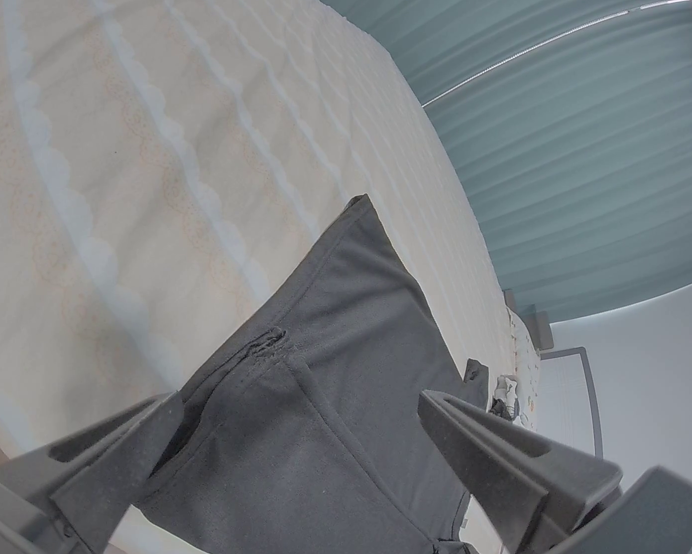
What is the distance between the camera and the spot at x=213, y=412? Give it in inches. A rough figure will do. 5 in
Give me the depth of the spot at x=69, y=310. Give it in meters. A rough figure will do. 0.07 m
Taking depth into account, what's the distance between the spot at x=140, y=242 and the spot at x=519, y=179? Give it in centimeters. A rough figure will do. 174 cm
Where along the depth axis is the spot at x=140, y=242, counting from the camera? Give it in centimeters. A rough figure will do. 10 cm
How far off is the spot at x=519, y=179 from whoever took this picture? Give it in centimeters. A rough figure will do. 133 cm
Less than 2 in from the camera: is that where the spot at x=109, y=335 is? no
